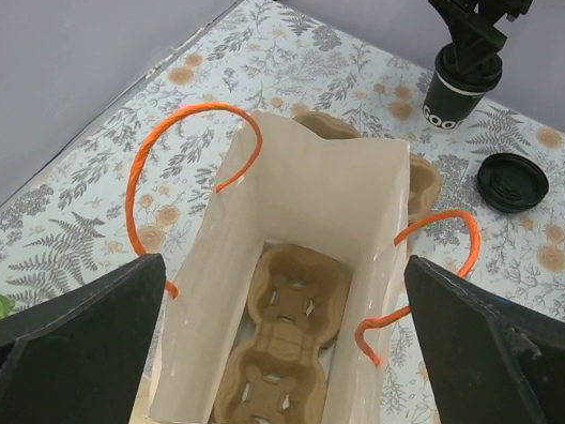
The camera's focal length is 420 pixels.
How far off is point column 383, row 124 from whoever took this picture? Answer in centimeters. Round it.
65 centimeters from the camera.
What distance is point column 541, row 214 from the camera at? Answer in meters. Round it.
It's 0.58 meters away.
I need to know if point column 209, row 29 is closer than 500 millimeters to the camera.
no
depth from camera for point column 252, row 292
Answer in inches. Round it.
That's 18 inches.
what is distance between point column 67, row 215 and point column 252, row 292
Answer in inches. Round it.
Just about 11 inches.
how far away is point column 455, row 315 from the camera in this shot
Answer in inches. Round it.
Point column 455, row 315 sits about 4 inches away.
